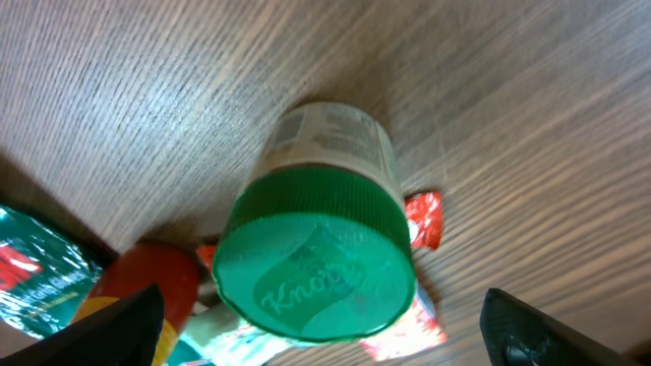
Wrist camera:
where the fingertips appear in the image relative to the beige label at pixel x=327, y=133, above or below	below
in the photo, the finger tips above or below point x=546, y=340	above
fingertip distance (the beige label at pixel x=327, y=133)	2in
